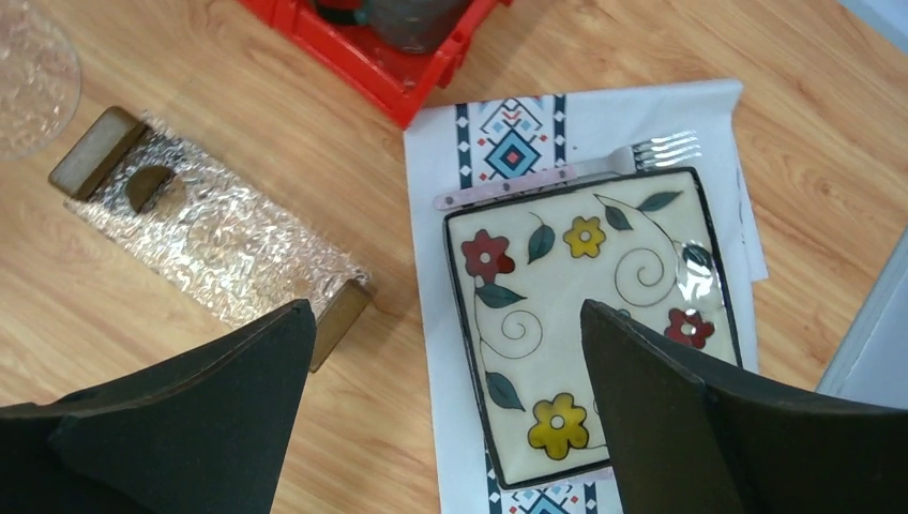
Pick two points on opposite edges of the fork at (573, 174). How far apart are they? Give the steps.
Physical size ~ 22.3 cm
Edges: (437, 208), (698, 143)
Size in pixels = sqrt((698 - 437)**2 + (208 - 143)**2) = 269 px
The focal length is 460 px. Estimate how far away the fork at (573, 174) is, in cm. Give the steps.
Distance = focal length * physical size / size in pixels = 460 * 22.3 / 269 = 38.1 cm
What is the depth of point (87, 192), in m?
0.27
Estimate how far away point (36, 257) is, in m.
0.33
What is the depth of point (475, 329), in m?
0.34
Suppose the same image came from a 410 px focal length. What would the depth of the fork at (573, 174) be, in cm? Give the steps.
Distance = focal length * physical size / size in pixels = 410 * 22.3 / 269 = 34.0 cm
